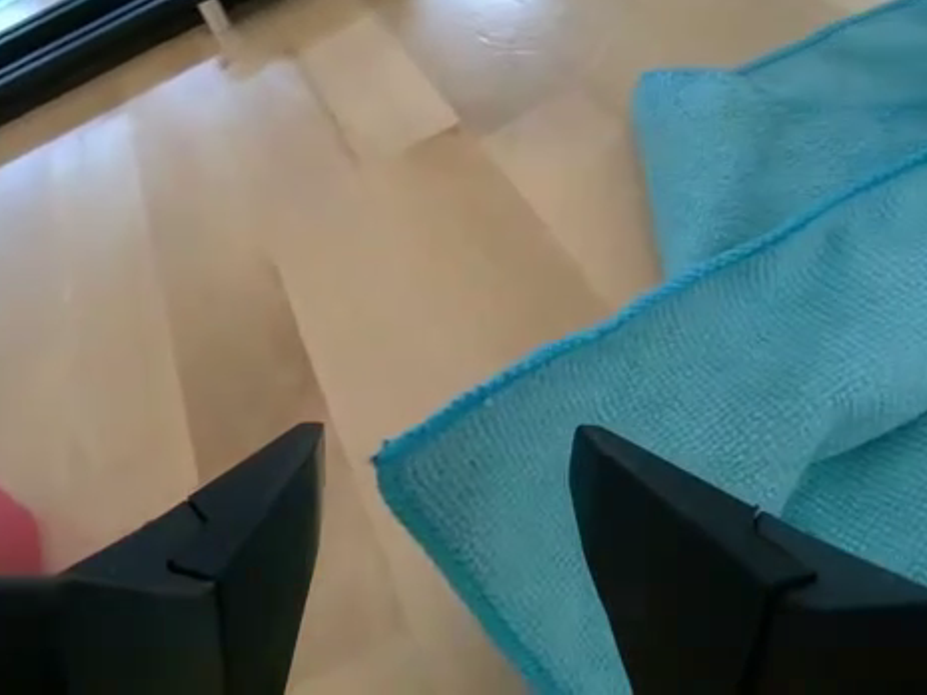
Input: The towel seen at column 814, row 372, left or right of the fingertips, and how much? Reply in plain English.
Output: Centering the tool tip on the towel seen at column 814, row 372 calls for a sideways translation of 0.091 metres right.
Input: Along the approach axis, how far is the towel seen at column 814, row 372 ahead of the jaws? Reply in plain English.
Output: The axial distance from the jaws to the towel seen at column 814, row 372 is 0.047 metres.
